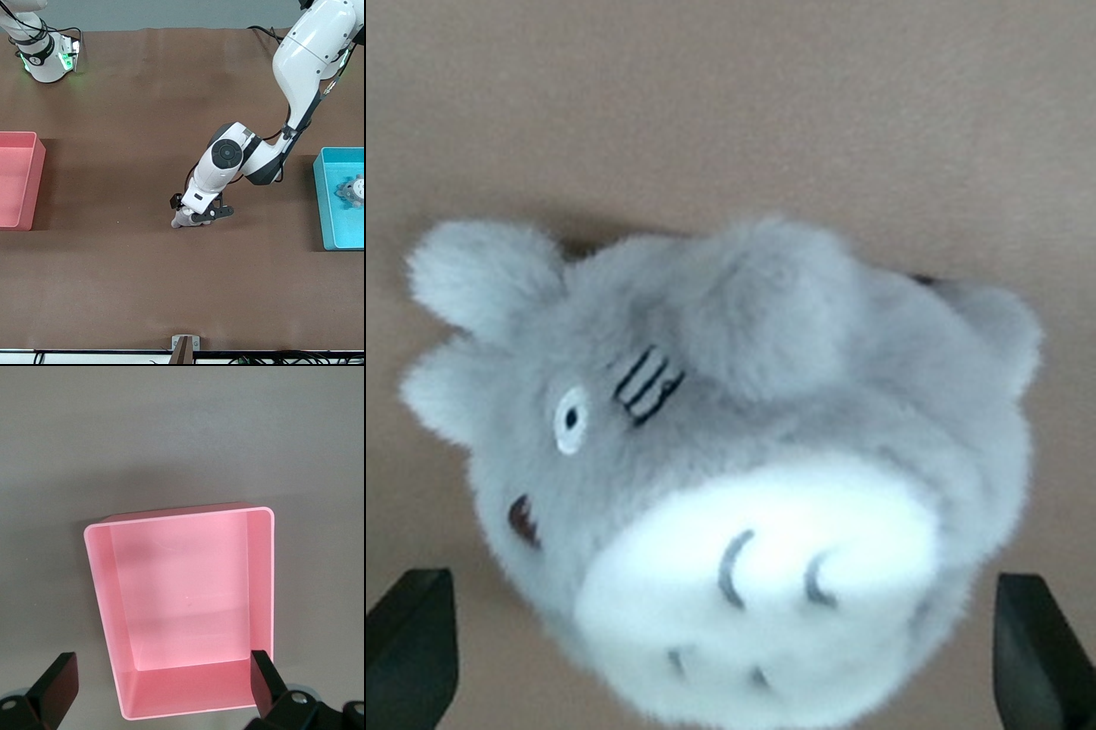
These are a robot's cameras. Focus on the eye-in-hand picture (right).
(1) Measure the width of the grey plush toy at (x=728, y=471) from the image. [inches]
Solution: 3.8in
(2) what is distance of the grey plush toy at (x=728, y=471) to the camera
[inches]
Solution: 4.7in
